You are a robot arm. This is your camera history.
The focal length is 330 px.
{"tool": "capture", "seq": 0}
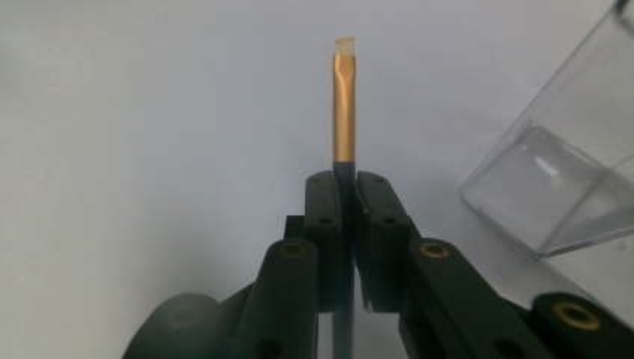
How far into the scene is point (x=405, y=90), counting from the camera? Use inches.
6.9 inches
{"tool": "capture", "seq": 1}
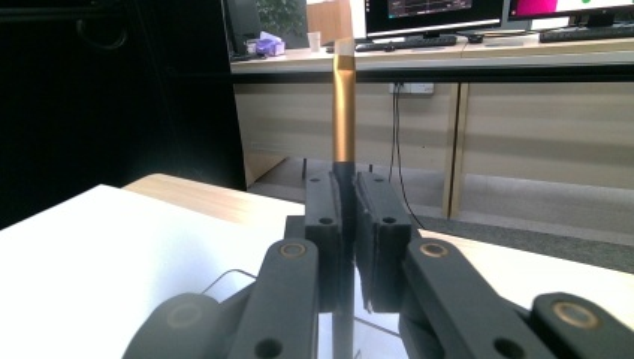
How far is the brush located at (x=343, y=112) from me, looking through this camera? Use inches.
4.3 inches
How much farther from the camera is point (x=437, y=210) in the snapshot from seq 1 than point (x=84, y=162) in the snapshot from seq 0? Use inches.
53.3 inches
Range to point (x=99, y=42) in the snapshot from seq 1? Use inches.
52.8 inches
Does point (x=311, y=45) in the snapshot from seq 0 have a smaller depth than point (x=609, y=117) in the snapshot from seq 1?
Yes
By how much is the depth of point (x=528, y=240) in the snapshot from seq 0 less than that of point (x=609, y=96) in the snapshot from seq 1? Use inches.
35.5 inches
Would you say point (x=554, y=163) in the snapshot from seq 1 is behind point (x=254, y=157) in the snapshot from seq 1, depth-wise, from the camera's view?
No
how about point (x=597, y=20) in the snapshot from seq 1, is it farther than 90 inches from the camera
No
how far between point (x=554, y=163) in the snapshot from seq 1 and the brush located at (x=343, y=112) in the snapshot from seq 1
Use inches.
55.1 inches
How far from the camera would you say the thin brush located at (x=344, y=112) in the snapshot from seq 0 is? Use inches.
3.5 inches
